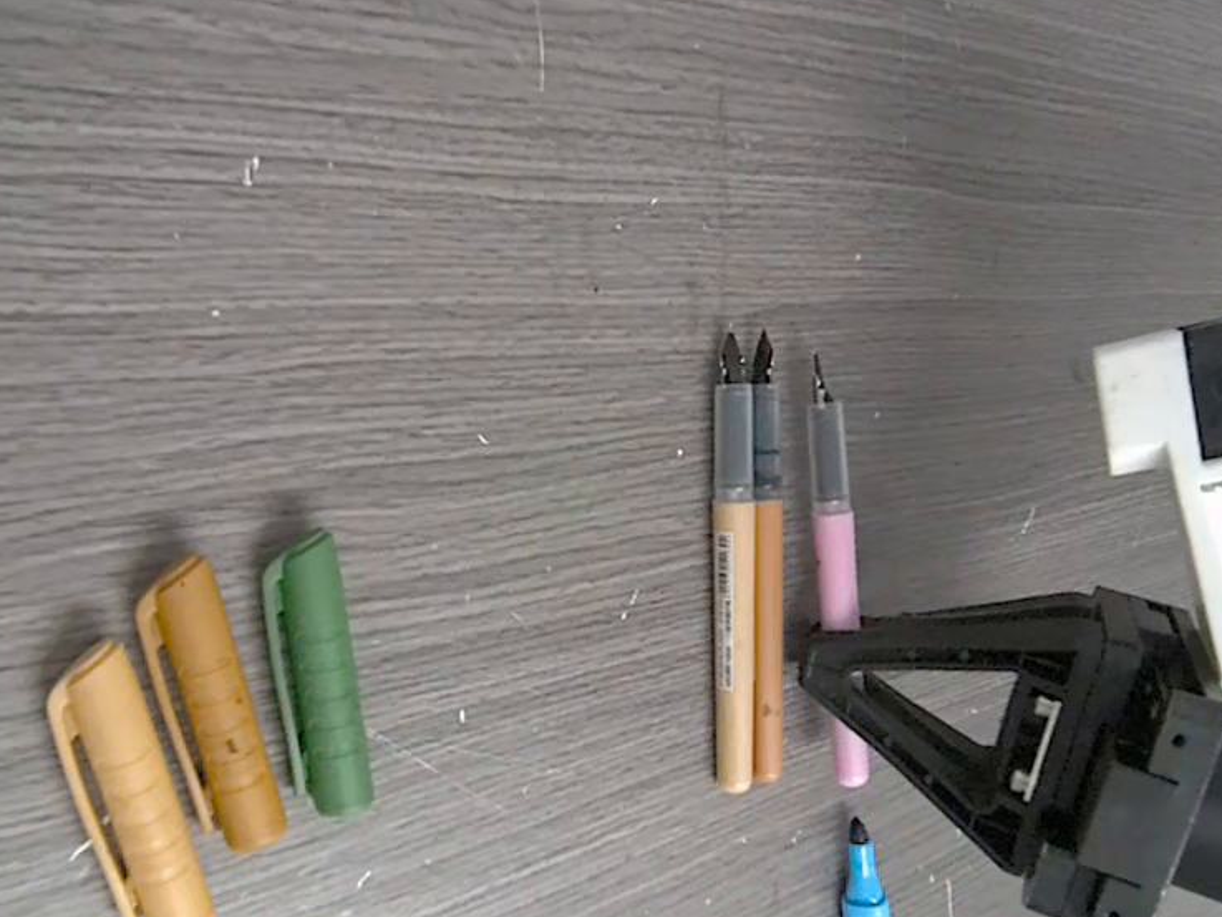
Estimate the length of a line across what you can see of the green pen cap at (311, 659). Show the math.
Physical size: about 5.6 cm
Opposite edges: (295, 546), (335, 817)
Size in the image = sqrt((335 - 295)^2 + (817 - 546)^2) = 274 px
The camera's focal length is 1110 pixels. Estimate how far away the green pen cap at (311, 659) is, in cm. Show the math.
Depth = focal length * physical size / size in the image = 1110 * 5.6 / 274 = 22.7 cm
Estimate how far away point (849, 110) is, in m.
0.340
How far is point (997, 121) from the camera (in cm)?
38.8
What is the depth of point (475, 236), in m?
0.263
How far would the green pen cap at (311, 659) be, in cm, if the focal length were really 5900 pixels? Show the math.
Depth = focal length * physical size / size in the image = 5900 * 5.6 / 274 = 120.6 cm
